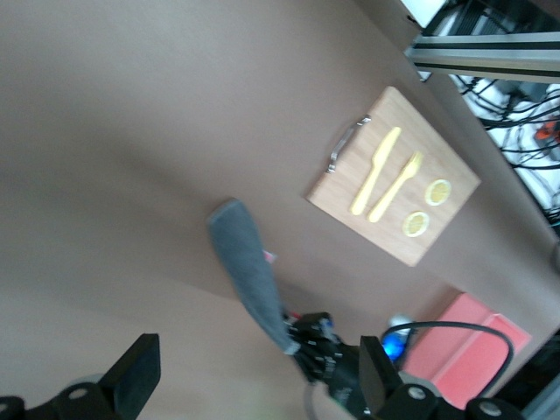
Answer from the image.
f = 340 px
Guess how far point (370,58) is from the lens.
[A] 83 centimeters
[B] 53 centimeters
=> B
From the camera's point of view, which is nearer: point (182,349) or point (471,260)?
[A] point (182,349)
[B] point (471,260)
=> A
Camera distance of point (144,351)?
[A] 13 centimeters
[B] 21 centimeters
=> A
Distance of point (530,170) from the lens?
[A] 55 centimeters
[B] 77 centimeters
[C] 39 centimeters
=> B
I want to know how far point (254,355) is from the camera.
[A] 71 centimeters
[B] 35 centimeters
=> A
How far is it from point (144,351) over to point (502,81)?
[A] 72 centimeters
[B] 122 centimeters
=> A
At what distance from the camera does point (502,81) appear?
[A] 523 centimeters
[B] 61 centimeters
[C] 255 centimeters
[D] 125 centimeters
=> B
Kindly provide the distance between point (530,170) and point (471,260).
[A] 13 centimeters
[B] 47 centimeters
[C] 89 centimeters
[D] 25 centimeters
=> D
